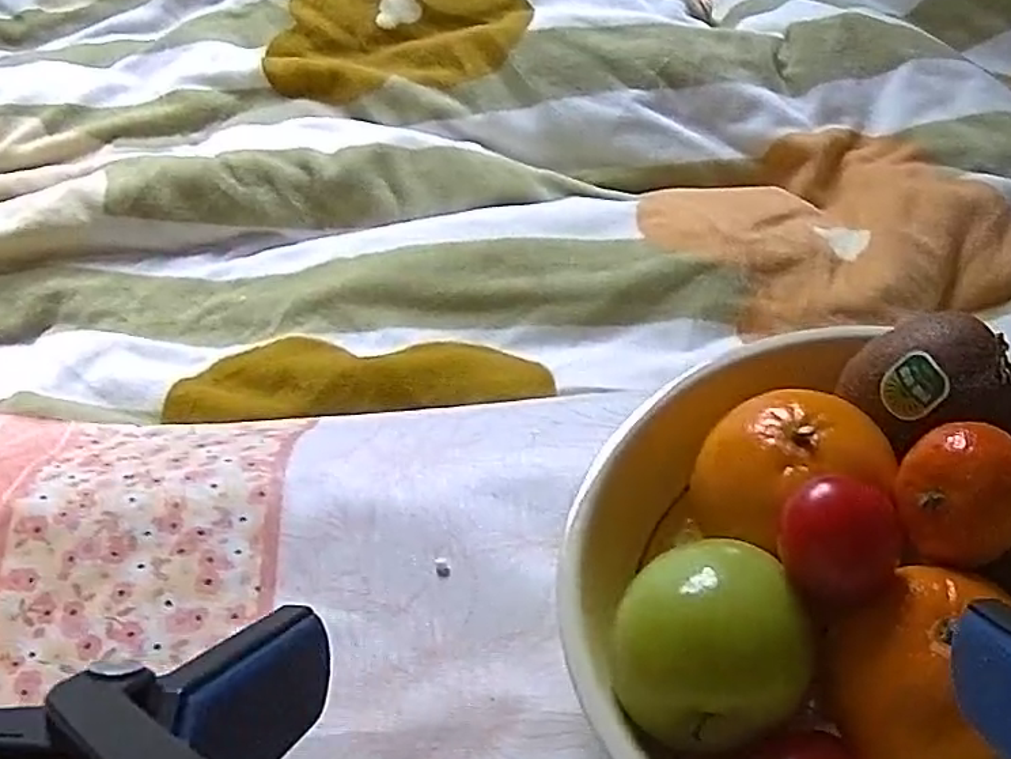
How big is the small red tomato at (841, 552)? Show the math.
Real size ≈ 3.2 cm
Endpoints: (841, 475), (841, 603)
Apparent size = 603 - 475 = 128 px
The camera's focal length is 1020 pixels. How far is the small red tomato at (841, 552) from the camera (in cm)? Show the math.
Depth = focal length · real size / apparent size = 1020 · 3.2 / 128 = 25.5 cm
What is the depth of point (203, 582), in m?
0.305
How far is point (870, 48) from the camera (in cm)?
81.6
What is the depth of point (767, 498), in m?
0.271
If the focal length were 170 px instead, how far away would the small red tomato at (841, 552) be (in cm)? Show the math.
Depth = focal length · real size / apparent size = 170 · 3.2 / 128 = 4.2 cm
